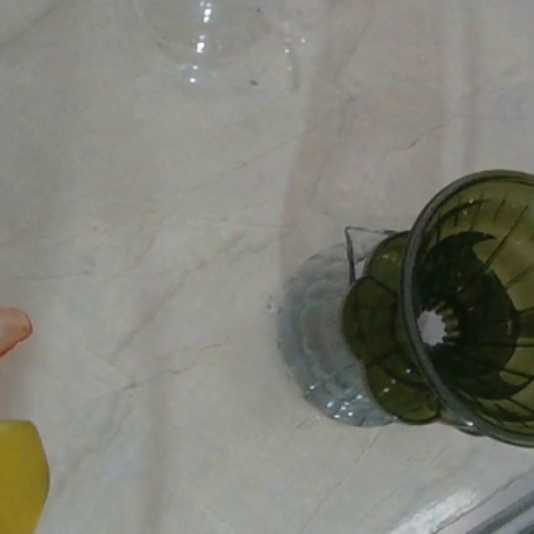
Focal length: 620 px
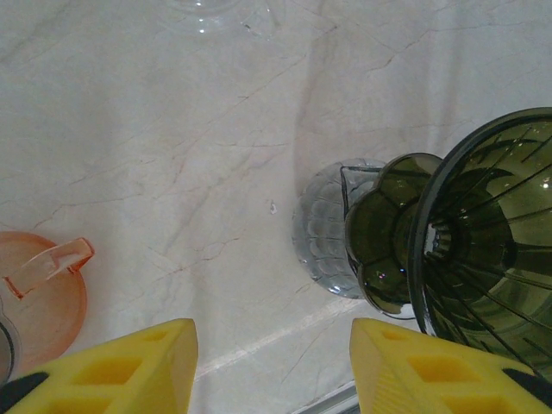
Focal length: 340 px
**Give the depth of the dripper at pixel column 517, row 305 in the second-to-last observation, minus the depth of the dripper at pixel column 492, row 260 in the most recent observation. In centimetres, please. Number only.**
12.6

